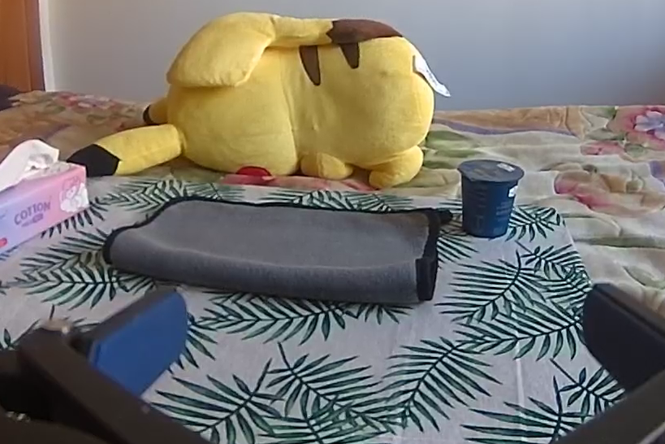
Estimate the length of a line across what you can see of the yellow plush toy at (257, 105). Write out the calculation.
True span ≈ 21.7 cm
Endpoints: (255, 167), (261, 14)
Apparent span = √((261 − 255)² + (167 − 14)²) = 153 px
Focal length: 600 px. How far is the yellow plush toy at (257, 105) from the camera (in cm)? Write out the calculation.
Distance = focal length × true span / apparent span = 600 × 21.7 / 153 = 85.1 cm
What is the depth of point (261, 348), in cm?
41.7
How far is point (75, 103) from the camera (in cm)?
107.8
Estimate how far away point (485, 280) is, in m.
0.531
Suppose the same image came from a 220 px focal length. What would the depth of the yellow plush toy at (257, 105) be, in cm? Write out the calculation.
Distance = focal length × true span / apparent span = 220 × 21.7 / 153 = 31.2 cm
